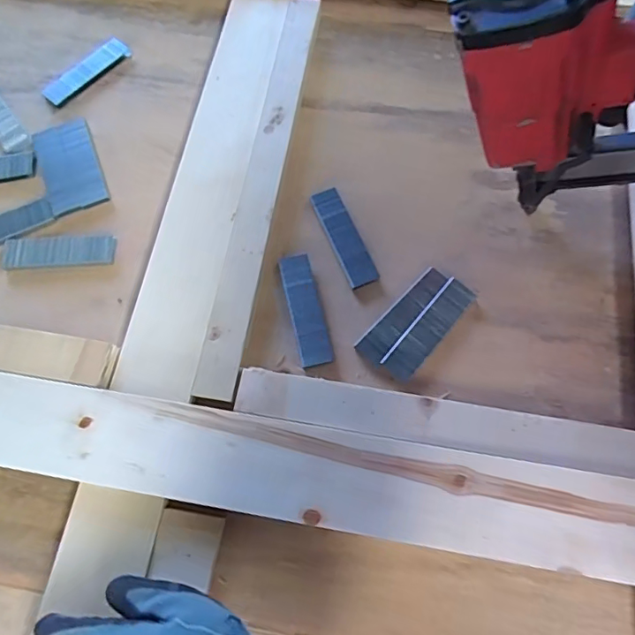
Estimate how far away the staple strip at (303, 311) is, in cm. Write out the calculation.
Endpoints: (292, 254), (319, 366)
Actual size ≈ 10.6 cm
Apparent size = √((319 − 292)² + (366 − 254)²) = 115 px
Focal length ≈ 500 px
Depth = focal length × actual size ÷ apparent size = 500 × 10.6 ÷ 115 = 46.1 cm
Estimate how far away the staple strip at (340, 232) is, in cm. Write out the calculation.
Endpoints: (321, 192), (367, 286)
Actual size ≈ 10.2 cm
Apparent size = √((367 − 321)² + (286 − 192)²) = 105 px
Depth = focal length × actual size ÷ apparent size = 500 × 10.2 ÷ 105 = 48.6 cm
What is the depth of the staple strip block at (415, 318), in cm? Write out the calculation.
Endpoints: (456, 278), (376, 371)
Actual size ≈ 11.1 cm
Apparent size = √((456 − 376)² + (371 − 278)²) = 123 px
Depth = focal length × actual size ÷ apparent size = 500 × 11.1 ÷ 123 = 45.1 cm
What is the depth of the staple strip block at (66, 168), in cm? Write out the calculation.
Endpoints: (54, 127), (81, 210)
Actual size ≈ 9.2 cm
Apparent size = √((81 − 54)² + (210 − 127)²) = 87 px
Depth = focal length × actual size ÷ apparent size = 500 × 9.2 ÷ 87 = 52.9 cm
